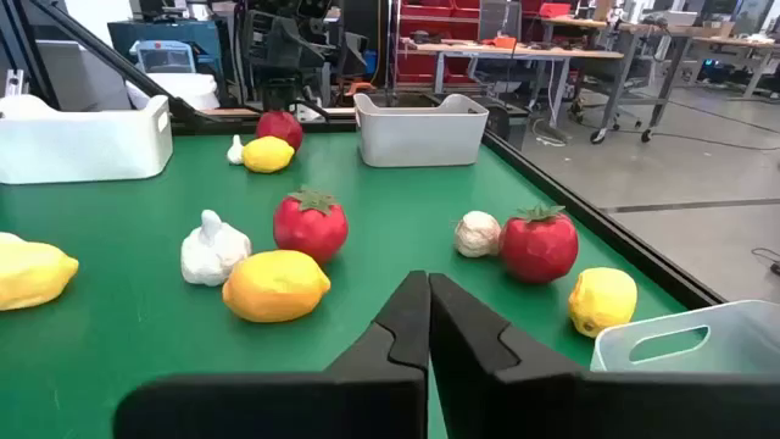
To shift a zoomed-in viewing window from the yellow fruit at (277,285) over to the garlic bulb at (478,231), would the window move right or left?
Right
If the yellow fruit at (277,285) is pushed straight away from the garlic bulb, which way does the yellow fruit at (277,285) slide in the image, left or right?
Left
